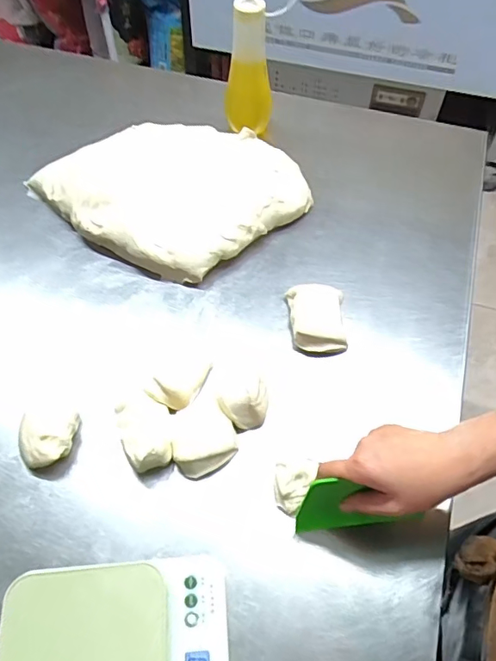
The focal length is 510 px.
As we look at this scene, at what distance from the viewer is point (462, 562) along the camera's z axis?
1.421 feet

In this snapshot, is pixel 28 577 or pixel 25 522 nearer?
pixel 28 577

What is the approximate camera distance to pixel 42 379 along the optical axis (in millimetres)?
605

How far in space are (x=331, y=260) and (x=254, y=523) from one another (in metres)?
0.368

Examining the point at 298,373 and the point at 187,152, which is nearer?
the point at 298,373

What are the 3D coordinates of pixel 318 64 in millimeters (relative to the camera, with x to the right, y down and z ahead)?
(281, -1065, 2026)

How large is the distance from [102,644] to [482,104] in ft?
6.260

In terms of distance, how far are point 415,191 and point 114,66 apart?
68.1cm

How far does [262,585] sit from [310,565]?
5.0 cm

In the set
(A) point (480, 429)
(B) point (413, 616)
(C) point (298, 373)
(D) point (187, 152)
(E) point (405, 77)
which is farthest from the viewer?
(E) point (405, 77)

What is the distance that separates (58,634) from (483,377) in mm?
1419

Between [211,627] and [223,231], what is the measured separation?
46.3 cm

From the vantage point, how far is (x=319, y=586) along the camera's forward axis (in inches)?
18.91

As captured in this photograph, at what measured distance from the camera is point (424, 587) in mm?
474

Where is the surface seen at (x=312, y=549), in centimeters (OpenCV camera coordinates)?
(6.3, 21.4, 49.6)

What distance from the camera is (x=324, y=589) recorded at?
1.572ft

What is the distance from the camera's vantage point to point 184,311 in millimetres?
657

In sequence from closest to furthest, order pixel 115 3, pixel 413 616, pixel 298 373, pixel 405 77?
pixel 413 616 < pixel 298 373 < pixel 405 77 < pixel 115 3

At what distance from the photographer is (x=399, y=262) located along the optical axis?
0.720m

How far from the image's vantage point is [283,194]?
0.743 meters

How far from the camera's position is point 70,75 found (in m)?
1.070

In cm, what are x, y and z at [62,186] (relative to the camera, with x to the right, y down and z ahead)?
(-26.8, -20.8, 73.2)

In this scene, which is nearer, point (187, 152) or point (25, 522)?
point (25, 522)
